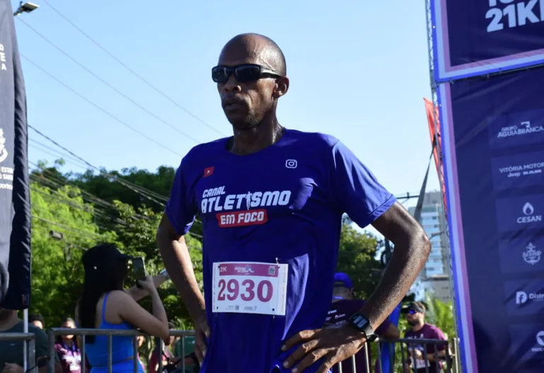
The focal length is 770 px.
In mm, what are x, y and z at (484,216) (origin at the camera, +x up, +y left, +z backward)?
(-231, -1631, -5883)

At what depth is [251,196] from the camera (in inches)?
106

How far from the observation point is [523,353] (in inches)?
225

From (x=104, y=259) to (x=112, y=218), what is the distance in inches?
1357

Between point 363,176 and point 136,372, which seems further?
point 136,372

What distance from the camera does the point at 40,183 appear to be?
45.0m

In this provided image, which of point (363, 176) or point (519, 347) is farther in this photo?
point (519, 347)

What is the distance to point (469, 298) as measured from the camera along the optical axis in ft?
19.2

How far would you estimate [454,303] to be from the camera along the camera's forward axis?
595 centimetres

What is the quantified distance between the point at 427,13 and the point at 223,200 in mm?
4029

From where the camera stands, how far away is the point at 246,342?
261 cm

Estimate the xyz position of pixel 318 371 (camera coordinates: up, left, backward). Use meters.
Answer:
(-0.60, -0.15, -2.50)

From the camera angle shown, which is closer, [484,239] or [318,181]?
[318,181]

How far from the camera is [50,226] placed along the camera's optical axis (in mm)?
38688

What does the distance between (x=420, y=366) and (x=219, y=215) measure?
19.2ft

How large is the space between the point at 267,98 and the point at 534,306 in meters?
3.68

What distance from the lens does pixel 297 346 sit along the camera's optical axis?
2.52m

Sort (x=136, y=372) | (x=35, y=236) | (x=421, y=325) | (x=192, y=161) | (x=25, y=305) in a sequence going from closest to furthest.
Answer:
(x=192, y=161)
(x=25, y=305)
(x=136, y=372)
(x=421, y=325)
(x=35, y=236)

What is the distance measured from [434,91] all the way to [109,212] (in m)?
42.2

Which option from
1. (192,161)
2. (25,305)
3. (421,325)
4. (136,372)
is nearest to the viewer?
(192,161)

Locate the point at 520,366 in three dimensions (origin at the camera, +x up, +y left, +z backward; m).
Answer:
(-1.34, -1.86, -5.72)

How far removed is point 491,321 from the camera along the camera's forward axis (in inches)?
229

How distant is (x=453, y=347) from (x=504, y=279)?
179 cm
